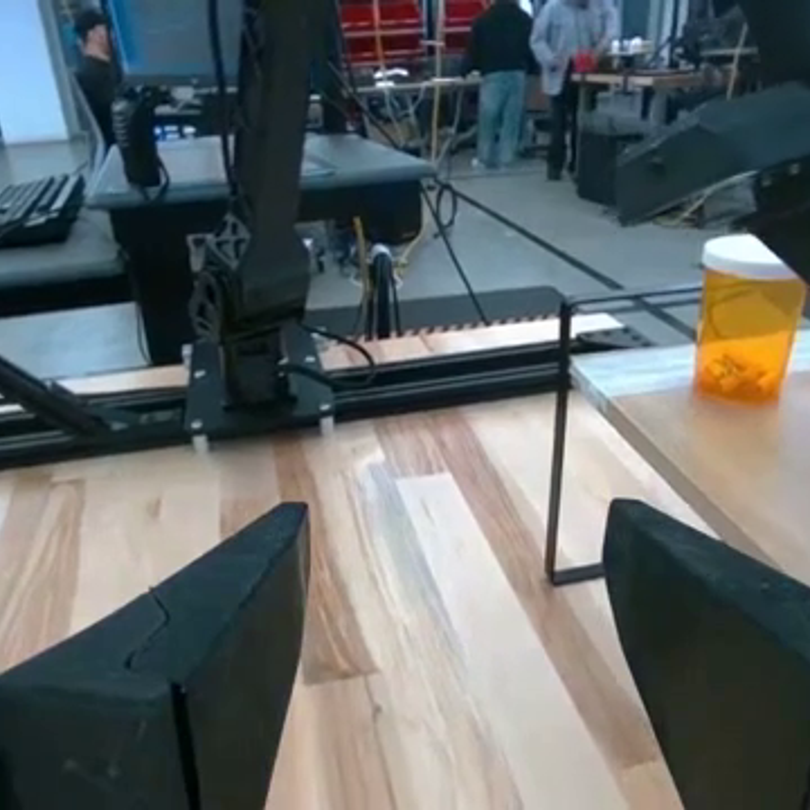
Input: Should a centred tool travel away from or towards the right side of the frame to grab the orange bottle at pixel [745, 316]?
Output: towards
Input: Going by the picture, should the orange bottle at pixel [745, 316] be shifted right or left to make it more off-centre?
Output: right
